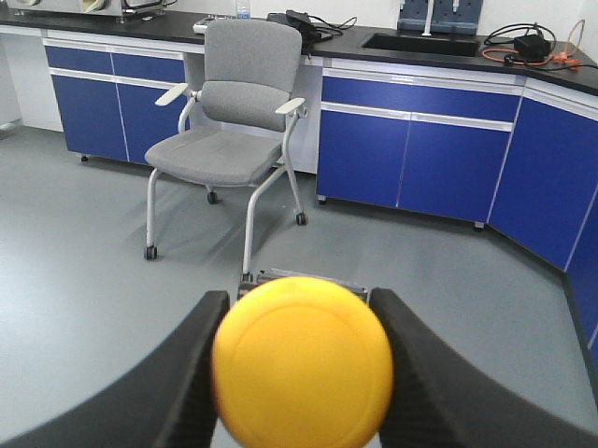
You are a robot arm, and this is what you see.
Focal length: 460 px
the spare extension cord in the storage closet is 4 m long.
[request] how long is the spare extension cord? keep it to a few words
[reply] 4 m long
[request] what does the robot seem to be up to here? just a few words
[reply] maybe moving around a lab
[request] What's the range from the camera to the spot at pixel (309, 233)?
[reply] 2132 mm
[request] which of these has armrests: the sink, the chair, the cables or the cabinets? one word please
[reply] chair
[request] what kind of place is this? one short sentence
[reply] it's a lab-like room with a plain grey floor and dark countertops.
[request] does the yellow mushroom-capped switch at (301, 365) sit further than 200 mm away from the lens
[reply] no
